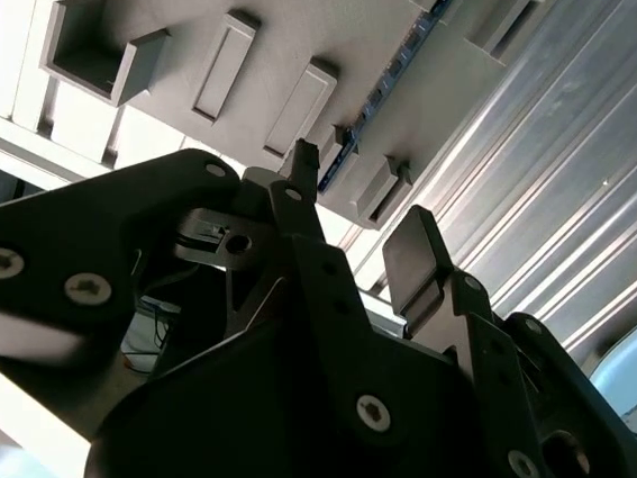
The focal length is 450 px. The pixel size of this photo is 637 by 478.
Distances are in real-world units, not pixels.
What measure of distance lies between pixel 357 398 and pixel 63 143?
10.88 inches

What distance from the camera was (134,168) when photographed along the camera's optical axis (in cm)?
9.6

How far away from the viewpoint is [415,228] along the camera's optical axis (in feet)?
0.49

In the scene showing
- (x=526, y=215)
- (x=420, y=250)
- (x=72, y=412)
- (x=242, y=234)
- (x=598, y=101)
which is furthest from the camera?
(x=526, y=215)

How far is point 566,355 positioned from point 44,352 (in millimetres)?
117

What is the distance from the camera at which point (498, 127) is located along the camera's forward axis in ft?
0.84

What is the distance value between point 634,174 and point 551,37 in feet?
0.35

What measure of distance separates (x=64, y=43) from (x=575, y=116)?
27.2 centimetres

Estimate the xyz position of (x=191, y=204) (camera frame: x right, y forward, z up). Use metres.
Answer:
(-0.028, 0.099, 0.008)

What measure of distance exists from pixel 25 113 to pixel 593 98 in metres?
0.33

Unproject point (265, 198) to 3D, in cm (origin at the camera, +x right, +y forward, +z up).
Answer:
(-1.4, 11.6, 1.1)

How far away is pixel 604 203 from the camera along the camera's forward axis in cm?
27.9

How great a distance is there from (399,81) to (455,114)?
3.8 cm

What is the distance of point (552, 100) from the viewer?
246mm

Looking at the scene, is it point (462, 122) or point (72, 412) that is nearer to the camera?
point (72, 412)

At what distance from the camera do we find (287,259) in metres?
0.09

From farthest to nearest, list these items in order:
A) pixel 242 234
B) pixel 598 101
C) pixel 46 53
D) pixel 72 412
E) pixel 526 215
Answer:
pixel 526 215 → pixel 598 101 → pixel 46 53 → pixel 242 234 → pixel 72 412

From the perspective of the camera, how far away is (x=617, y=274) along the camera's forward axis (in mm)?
308

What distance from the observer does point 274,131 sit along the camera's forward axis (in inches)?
9.81

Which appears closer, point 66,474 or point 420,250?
point 66,474

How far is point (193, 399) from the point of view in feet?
0.21

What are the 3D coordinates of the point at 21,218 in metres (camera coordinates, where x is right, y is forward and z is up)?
(-0.049, 0.073, 0.003)
